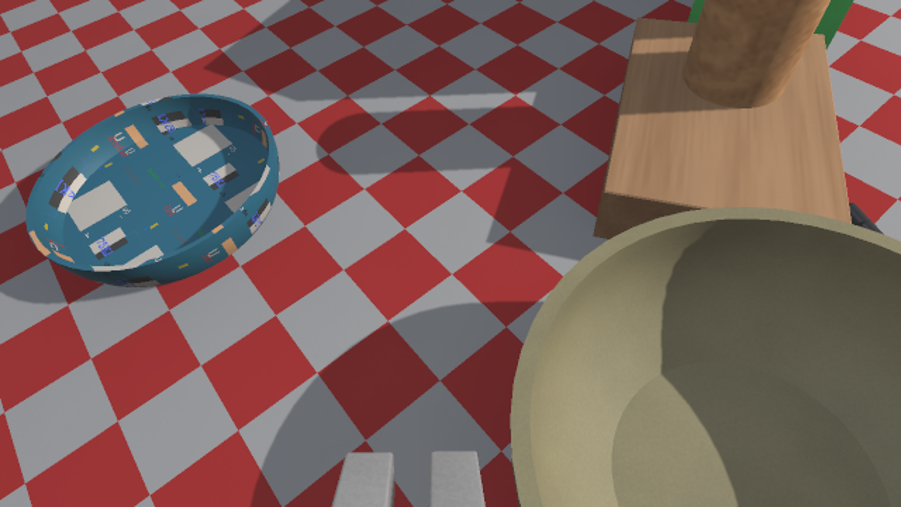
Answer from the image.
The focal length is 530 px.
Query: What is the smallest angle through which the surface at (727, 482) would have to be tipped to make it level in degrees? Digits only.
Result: 0
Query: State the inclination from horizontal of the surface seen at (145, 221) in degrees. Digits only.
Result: 0
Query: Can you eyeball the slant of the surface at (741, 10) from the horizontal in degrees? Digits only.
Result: 90
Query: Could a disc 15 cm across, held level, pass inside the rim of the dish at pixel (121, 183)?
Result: no
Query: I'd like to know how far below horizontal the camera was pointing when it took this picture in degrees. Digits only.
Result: 54
